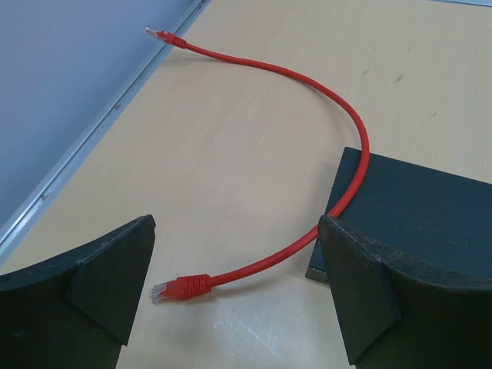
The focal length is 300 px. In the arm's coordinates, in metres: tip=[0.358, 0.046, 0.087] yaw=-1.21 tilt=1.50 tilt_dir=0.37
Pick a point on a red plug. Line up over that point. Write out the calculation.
Red plug: at (181, 288)
Spot straight below the gripper: (244, 262)
Error right in the image ≈ -0.041 m
Error up in the image ≈ -0.013 m
Image right, in the arm's axes = (cos(yaw), sin(yaw)) = (cos(-1.21), sin(-1.21)) = (0.353, -0.936)
Image up, in the arm's axes = (-sin(yaw), cos(yaw)) = (0.936, 0.353)
Move = error right × image right + error up × image up = -0.041 × (0.353, -0.936) + (-0.013) × (0.936, 0.353) = (-0.027, 0.034) m
Target = tip + move = (0.358, 0.046) + (-0.027, 0.034) = (0.331, 0.080) m
Distance to move = √((-0.027)² + 0.034²) = 0.043 m
Lined up before moving (within 0.02 m)? 0.043 ≥ 0.02, so no
